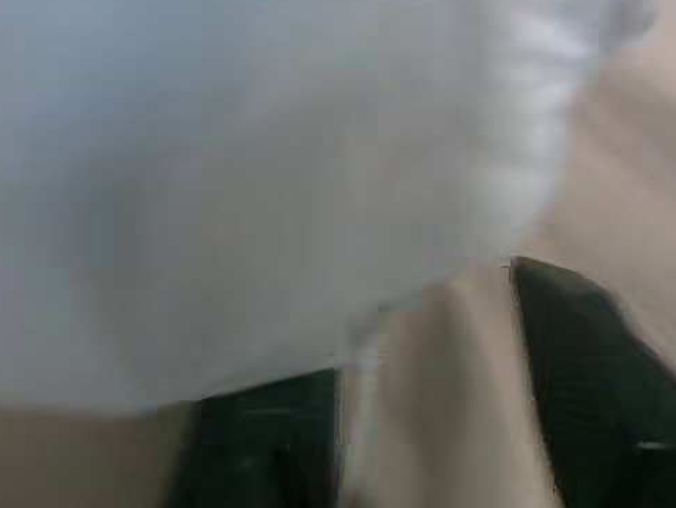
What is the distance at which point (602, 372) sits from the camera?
0.07 metres

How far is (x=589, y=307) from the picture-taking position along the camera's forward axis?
7.7 cm

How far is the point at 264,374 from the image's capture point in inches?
2.76

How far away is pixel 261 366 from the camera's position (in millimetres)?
72
